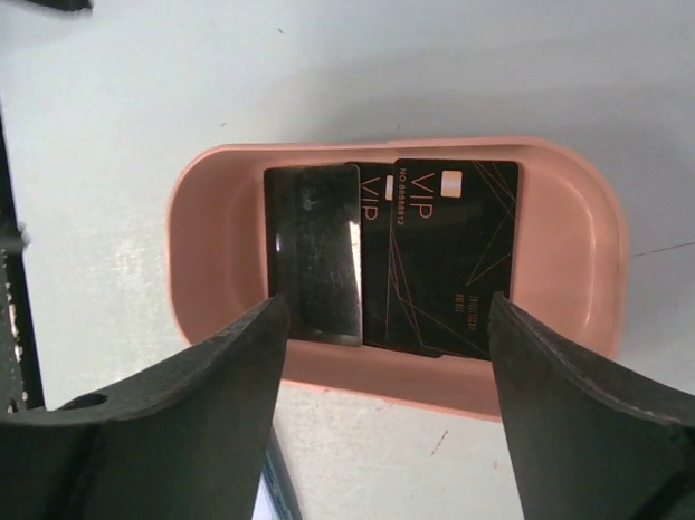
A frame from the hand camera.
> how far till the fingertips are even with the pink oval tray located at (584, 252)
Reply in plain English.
In the pointing direction, the distance still to close between the jaws and the pink oval tray located at (584, 252) is 4.3 centimetres.
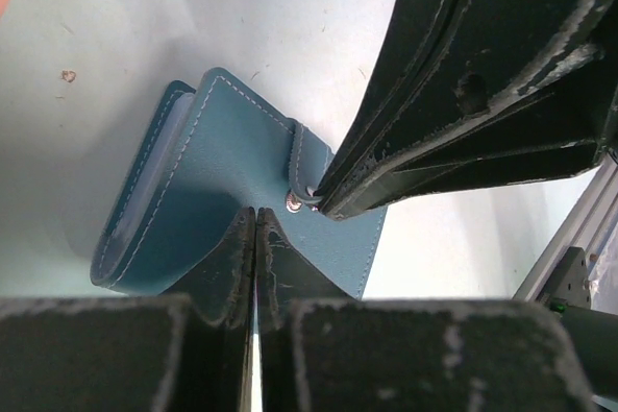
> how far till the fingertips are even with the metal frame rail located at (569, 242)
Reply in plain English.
In the pointing direction, the distance still to close between the jaws and the metal frame rail located at (569, 242) is 12.7 centimetres.
